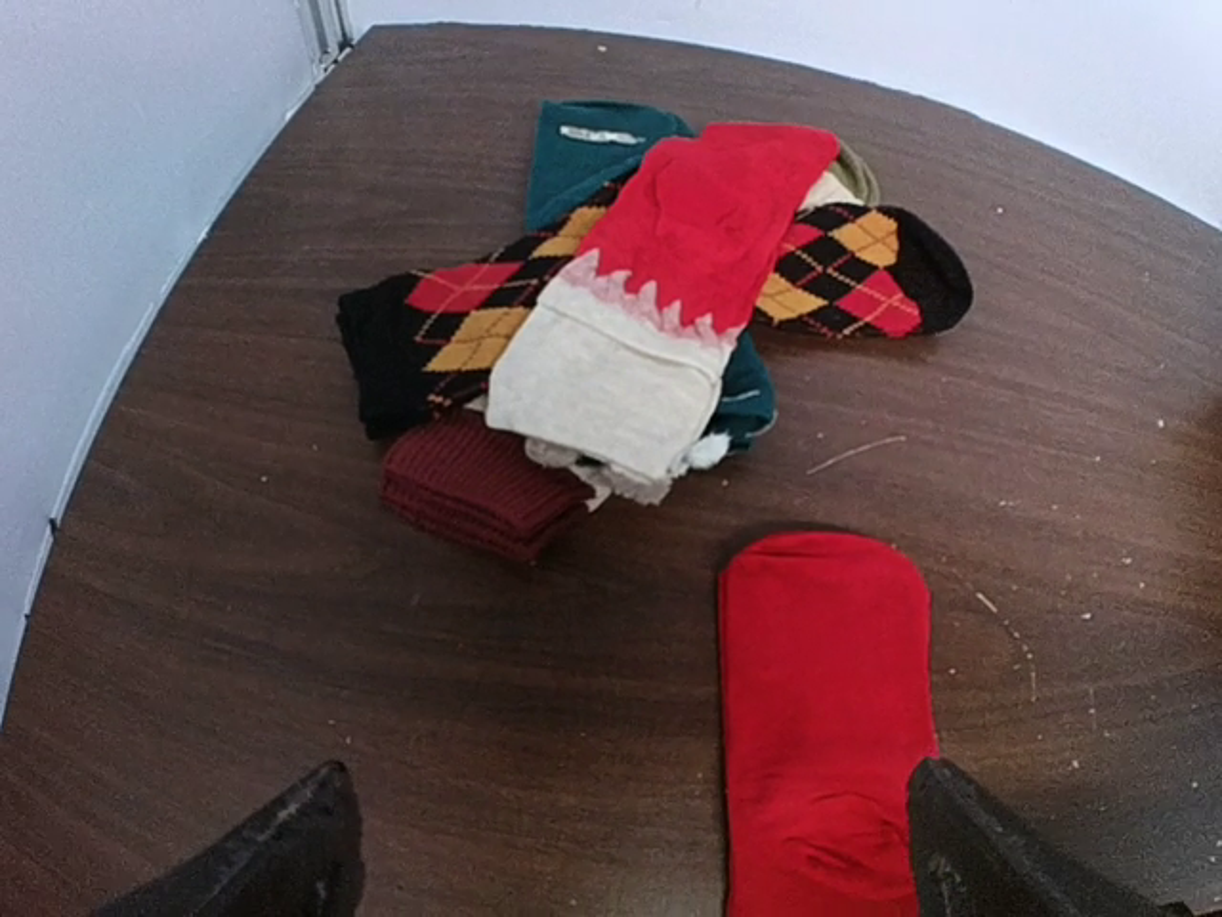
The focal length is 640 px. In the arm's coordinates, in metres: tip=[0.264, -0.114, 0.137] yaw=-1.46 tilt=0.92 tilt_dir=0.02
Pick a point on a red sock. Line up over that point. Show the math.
Red sock: pixel (825, 612)
Going straight down, the gripper lands at: (595, 795)
Offset right in the image ≈ 0.083 m
Offset up in the image ≈ 0.065 m
Image right, in the arm's axes = (cos(yaw), sin(yaw)) = (cos(-1.46), sin(-1.46)) = (0.111, -0.994)
Image up, in the arm's axes = (-sin(yaw), cos(yaw)) = (0.994, 0.111)
Move = offset right · image right + offset up · image up = 0.083 · (0.111, -0.994) + 0.065 · (0.994, 0.111) = (0.074, -0.075) m
Goal = tip + move = (0.264, -0.114) + (0.074, -0.075) = (0.338, -0.189) m
Length of the move = √(0.074² + (-0.075)²) = 0.105 m
Lined up before the move (within 0.02 m)? 0.105 ≥ 0.02, so no
